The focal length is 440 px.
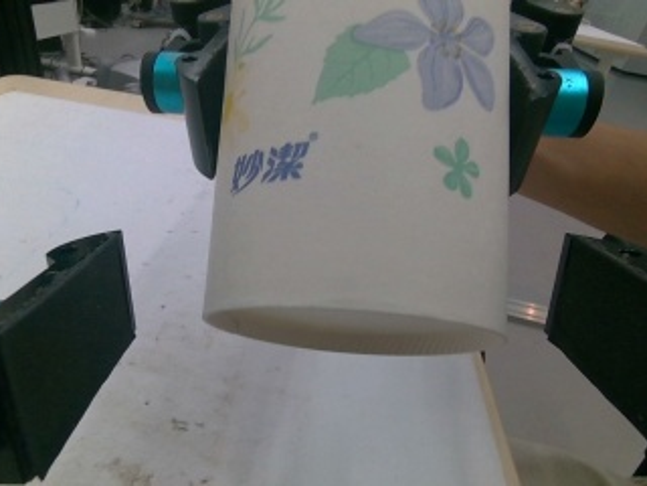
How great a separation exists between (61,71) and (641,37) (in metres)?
5.26

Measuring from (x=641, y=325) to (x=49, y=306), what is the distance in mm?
96

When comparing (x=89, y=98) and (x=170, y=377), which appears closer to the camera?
(x=170, y=377)

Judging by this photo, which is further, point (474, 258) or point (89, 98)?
point (89, 98)

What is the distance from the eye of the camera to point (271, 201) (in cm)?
7.1

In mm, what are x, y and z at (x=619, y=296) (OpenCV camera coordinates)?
(53, 10, 81)

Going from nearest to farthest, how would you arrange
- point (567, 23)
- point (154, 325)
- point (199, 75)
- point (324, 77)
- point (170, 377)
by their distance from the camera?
point (324, 77)
point (199, 75)
point (567, 23)
point (170, 377)
point (154, 325)

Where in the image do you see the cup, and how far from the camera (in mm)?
(362, 203), 77 mm

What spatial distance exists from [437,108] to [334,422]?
0.20 meters

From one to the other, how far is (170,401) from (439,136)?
0.20 metres

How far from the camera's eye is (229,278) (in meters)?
0.08

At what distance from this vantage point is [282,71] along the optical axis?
0.07m

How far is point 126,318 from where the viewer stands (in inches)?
3.51

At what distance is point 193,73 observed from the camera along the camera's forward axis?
0.10m

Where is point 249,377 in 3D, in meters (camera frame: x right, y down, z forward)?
(-0.041, 0.074, 0.241)

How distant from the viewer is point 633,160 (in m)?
0.28

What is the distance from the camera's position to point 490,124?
0.266 feet

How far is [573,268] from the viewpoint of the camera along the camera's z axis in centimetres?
9.3
